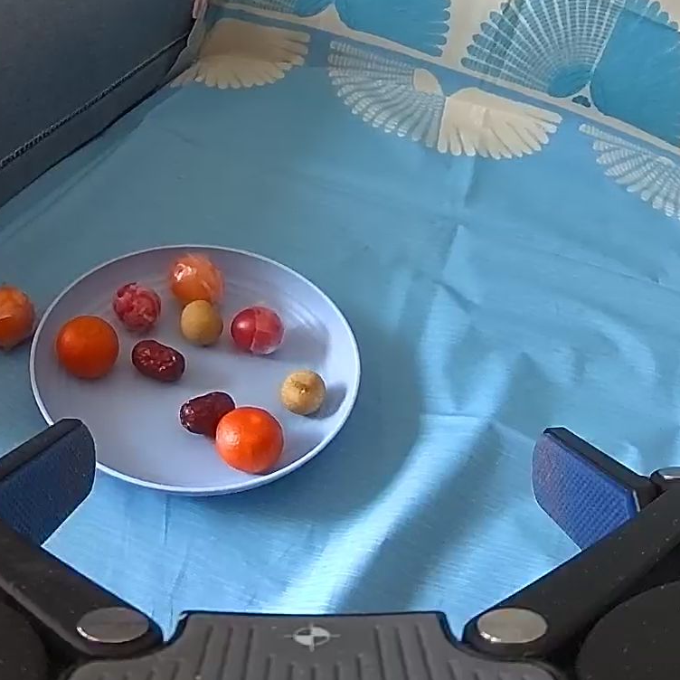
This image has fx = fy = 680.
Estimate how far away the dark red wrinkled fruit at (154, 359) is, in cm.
41.6
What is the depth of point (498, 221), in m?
0.574
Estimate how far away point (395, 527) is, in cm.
33.6
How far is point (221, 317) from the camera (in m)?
0.443
